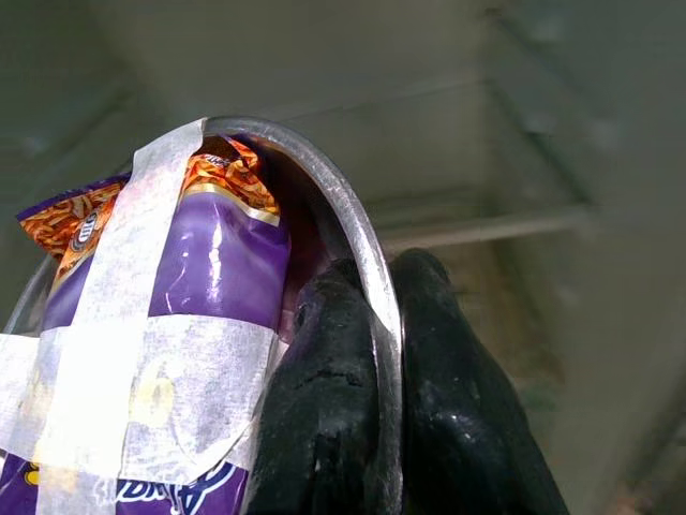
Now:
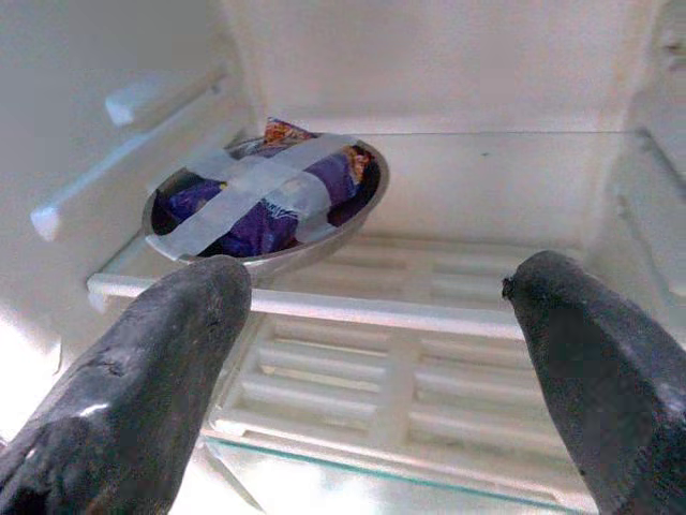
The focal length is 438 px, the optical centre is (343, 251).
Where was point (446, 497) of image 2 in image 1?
hidden
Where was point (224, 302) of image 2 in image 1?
on the gripper
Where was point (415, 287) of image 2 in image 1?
hidden
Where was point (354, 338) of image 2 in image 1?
hidden
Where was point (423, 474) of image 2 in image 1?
hidden
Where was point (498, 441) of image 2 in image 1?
hidden
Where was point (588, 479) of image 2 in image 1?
on the gripper
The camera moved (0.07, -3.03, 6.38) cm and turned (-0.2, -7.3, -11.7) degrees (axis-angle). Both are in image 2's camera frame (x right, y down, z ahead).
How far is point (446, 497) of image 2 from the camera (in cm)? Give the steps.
Same point in image 1: hidden, so can't triangulate
Estimated depth ~ 31.8 cm
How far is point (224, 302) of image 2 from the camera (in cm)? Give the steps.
Same point in image 1: it moves with the camera, so can't triangulate
Estimated depth ~ 8.7 cm
